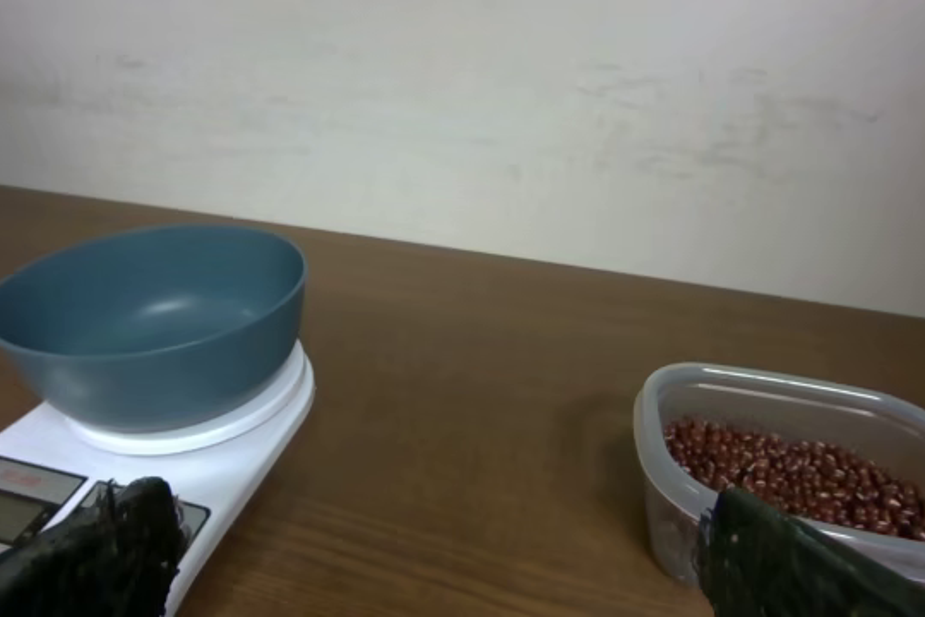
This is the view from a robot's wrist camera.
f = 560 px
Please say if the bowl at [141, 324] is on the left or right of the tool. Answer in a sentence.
Relative to the end effector, the bowl at [141, 324] falls on the left.
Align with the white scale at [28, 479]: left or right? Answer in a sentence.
For alignment with the white scale at [28, 479], the direction of travel is left.
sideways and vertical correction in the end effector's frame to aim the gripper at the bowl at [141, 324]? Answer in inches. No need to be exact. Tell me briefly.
The gripper should go 8 in left and 4 in down.
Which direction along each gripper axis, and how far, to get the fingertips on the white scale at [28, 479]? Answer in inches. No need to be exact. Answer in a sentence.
Move the gripper 9 in left, 5 in down and 6 in forward.
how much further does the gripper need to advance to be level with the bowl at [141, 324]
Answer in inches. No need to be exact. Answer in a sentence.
The forward distance from the fingertips along the tool axis to the bowl at [141, 324] is 11 in.
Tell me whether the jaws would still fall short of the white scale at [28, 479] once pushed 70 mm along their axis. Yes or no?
yes
